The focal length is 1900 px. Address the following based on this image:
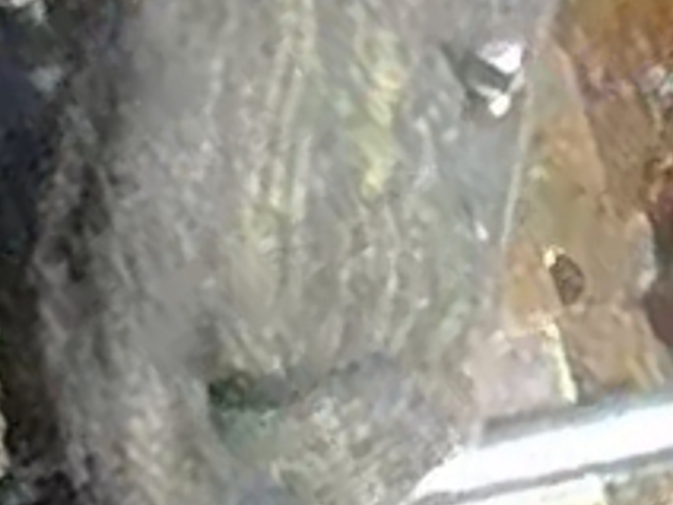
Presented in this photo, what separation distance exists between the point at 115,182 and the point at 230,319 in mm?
31

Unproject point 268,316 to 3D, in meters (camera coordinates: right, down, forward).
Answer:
(-0.012, 0.011, 0.324)

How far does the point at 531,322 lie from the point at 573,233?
7.5 cm

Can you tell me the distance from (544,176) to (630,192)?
34 millimetres

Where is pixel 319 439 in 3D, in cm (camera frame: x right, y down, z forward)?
(-0.3, 3.3, 33.0)

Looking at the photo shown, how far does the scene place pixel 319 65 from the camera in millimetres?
349

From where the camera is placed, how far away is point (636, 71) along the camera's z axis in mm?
639

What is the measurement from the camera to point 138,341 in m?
0.324

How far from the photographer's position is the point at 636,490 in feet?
1.906

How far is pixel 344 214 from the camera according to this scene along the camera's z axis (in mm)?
329

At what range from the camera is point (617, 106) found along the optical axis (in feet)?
2.076

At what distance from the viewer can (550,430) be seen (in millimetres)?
519

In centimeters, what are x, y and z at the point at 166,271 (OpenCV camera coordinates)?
(-2.8, 0.3, 31.7)

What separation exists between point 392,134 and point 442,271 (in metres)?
0.032

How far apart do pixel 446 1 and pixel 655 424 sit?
0.430 ft

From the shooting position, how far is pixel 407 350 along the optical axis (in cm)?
33.0

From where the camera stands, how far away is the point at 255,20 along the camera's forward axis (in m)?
0.352

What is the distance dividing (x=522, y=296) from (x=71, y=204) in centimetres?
23.2
